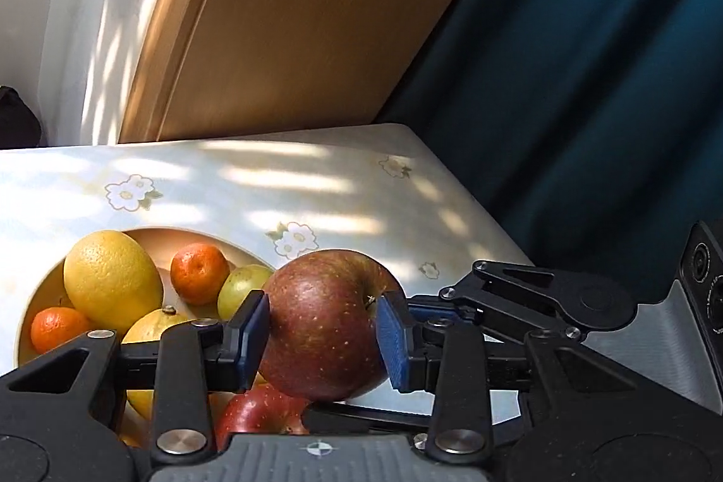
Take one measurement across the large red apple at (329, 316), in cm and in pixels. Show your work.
Actual size: about 5.5 cm
Opposite edges: (326, 400), (333, 249)
Size in the image = sqrt((333 - 326)^2 + (400 - 249)^2) = 151 px
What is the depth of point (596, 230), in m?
0.539
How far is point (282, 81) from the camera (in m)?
0.476
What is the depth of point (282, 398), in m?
0.217
